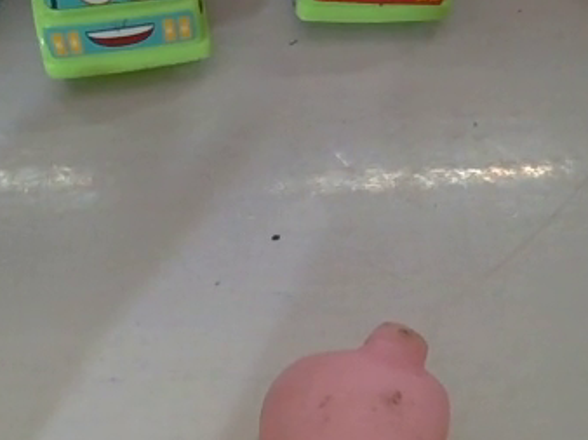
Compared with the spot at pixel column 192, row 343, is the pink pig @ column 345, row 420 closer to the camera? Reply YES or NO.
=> YES
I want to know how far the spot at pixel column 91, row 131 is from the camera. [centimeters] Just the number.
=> 12.4
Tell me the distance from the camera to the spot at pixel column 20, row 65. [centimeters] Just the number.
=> 12.9
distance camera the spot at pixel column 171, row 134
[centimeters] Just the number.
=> 12.4
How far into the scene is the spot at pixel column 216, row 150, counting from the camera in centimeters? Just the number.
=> 12.3
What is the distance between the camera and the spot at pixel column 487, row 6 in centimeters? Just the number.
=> 14.2
